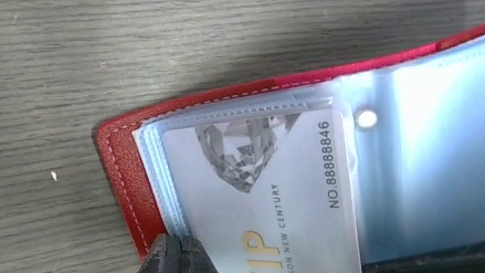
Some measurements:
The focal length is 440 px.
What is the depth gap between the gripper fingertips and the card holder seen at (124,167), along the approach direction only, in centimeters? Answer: Approximately 1.4 cm
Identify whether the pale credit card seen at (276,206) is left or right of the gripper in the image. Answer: Right
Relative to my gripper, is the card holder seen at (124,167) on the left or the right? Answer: Left
